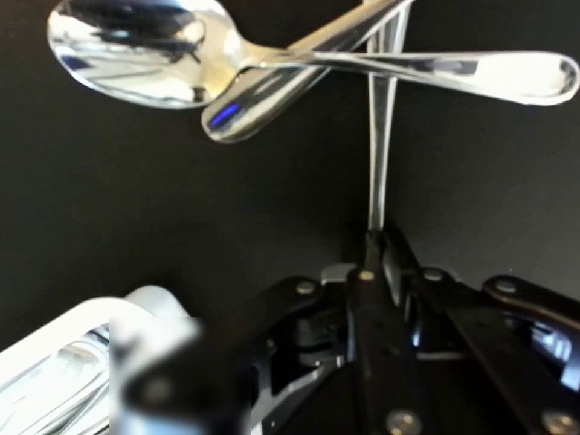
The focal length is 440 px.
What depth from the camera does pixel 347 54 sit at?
0.142 meters

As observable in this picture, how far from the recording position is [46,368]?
0.609 feet

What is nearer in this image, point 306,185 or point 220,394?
point 220,394

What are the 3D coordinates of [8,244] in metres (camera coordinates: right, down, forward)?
(-0.115, 0.011, 0.183)

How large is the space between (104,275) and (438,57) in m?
0.151

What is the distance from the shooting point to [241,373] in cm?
9.4

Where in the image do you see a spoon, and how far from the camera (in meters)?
(144, 54), 0.135 meters

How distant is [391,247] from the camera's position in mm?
152

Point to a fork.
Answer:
(381, 145)

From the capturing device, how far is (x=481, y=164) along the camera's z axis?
162 mm

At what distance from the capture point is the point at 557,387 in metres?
0.075

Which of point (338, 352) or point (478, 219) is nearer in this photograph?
point (338, 352)

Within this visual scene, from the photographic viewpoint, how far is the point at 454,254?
173 mm

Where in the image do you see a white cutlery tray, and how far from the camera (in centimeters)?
(29, 351), 13.9 centimeters

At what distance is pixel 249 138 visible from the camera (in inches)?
6.44

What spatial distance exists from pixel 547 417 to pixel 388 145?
10.9 centimetres

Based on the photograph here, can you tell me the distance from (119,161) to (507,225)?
15.0 cm

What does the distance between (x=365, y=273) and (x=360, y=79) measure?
0.229 feet

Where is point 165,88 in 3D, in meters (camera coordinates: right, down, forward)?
(-0.039, -0.040, 0.139)

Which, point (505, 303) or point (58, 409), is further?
point (58, 409)
